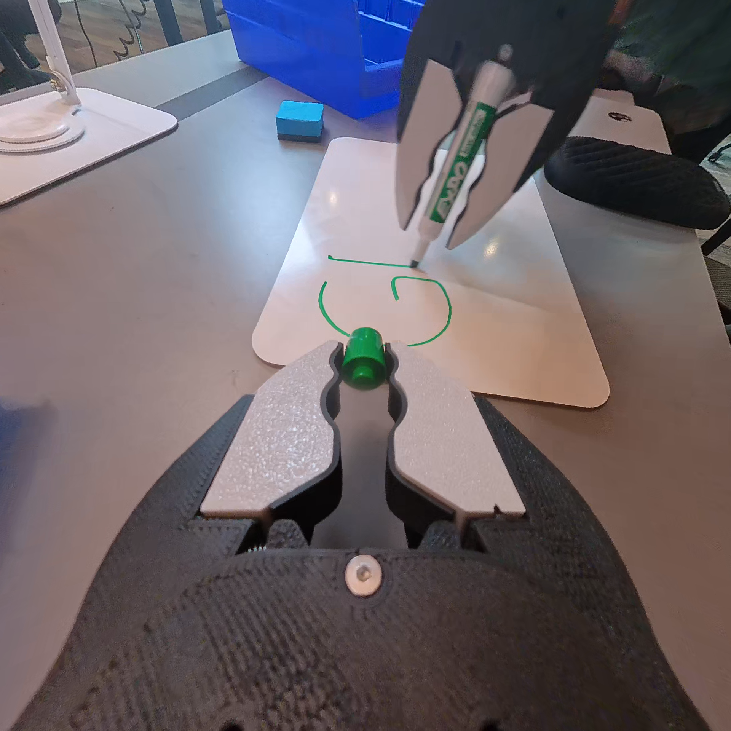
Let me know the depth of the spot at x=697, y=122.
[A] 18.5 cm
[B] 60.0 cm
[C] 33.3 cm
[D] 108.1 cm
=> [B] 60.0 cm
How far is the spot at x=712, y=588 from me, looking through this camera?
[A] 7.1 cm
[B] 56.4 cm
[C] 28.2 cm
[D] 14.1 cm
=> [D] 14.1 cm
Work out how far the spot at x=163, y=286 is from the camera's viewpoint.
[A] 14.1 cm
[B] 9.2 cm
[C] 21.5 cm
=> [C] 21.5 cm
What depth would a depth sensor at the camera report for the spot at x=564, y=3?
[A] 29.7 cm
[B] 13.6 cm
[C] 141.6 cm
[D] 64.9 cm
=> [B] 13.6 cm
Distance, the spot at x=564, y=3 to the spot at x=163, y=286?
[A] 40.1 cm
[B] 26.5 cm
=> [B] 26.5 cm
how far away is the spot at x=394, y=471 from the camera in this shot
[A] 12.3 cm
[B] 7.2 cm
=> [B] 7.2 cm
what depth is the spot at x=434, y=454 at
[A] 14.6 cm
[B] 7.6 cm
=> [B] 7.6 cm
the depth at the spot at x=631, y=51?
[A] 41.6 cm
[B] 21.3 cm
[C] 10.9 cm
[D] 81.4 cm
=> [B] 21.3 cm
